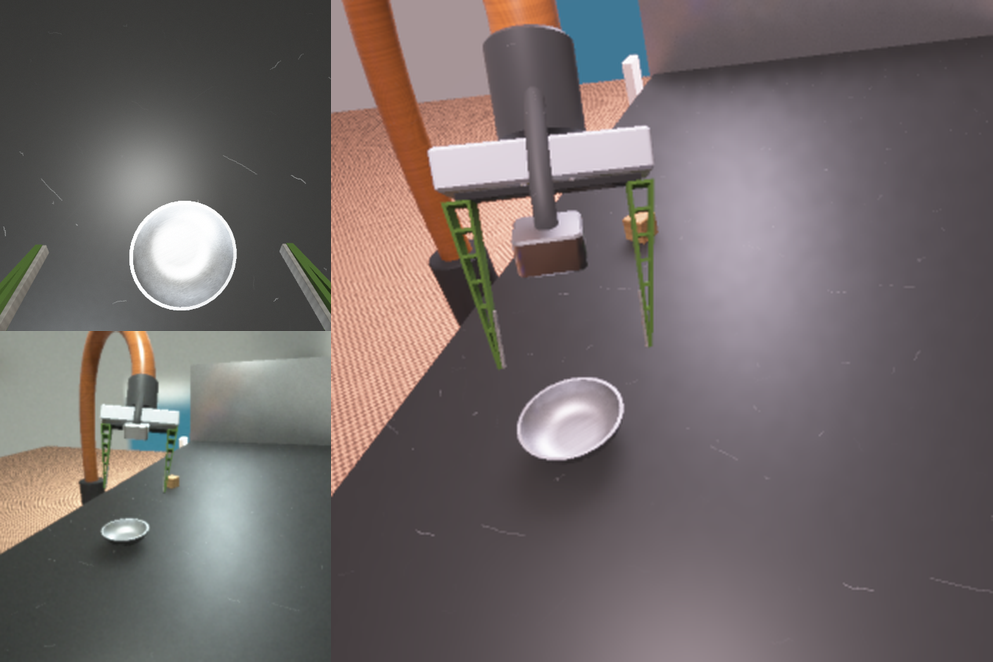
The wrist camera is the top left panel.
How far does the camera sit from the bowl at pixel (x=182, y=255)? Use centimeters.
23 centimeters.
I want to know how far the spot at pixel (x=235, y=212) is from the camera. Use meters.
0.24 meters.
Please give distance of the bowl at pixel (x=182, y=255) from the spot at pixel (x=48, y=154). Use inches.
7 inches.
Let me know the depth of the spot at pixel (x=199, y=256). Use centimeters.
23 centimeters.
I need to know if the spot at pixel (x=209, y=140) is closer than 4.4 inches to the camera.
No.
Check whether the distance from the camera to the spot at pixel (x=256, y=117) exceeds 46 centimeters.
No.
